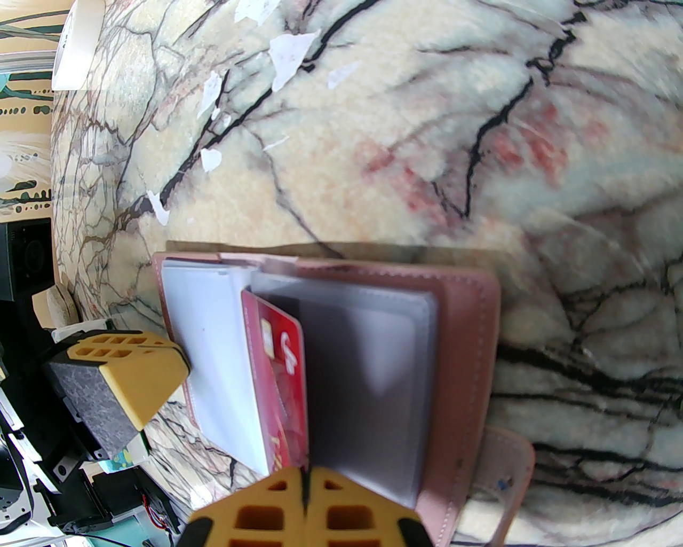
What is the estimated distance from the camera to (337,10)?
0.281 ft

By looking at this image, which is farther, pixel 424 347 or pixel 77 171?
pixel 77 171

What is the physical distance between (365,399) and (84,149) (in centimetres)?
35.0

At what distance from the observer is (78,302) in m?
0.40

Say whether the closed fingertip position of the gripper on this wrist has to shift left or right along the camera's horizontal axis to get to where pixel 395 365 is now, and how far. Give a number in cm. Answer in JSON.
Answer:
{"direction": "right", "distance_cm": 1.9}

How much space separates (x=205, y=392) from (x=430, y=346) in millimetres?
118

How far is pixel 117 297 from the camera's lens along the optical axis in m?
0.26

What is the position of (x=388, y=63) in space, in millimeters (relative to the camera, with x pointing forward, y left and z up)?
(80, -21, 56)

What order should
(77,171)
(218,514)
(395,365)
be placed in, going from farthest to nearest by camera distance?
(77,171) → (395,365) → (218,514)

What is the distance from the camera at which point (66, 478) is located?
0.13 metres

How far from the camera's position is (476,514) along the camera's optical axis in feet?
0.27

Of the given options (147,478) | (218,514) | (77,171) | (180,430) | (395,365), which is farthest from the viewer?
(147,478)

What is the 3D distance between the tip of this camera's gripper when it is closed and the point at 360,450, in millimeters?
16

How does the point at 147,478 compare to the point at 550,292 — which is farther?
the point at 147,478

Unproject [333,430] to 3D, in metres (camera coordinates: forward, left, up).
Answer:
(0.104, -0.008, -0.048)

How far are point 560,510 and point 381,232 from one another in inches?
3.90

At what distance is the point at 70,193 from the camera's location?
0.36 metres

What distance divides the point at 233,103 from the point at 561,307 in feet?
0.41

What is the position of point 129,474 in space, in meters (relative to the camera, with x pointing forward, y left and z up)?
(0.357, 0.227, -0.251)

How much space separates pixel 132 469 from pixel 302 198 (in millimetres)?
434

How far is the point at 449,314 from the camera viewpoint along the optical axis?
77mm

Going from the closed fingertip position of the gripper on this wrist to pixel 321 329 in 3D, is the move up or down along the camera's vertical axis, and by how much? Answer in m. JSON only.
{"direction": "up", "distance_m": 0.034}

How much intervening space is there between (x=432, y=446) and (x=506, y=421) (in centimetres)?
2.1

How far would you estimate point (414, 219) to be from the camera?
3.37 inches

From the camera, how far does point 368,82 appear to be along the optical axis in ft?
0.28

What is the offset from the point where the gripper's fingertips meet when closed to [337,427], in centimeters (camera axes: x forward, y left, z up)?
(1.3, -0.7, 0.3)

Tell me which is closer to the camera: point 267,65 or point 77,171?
point 267,65
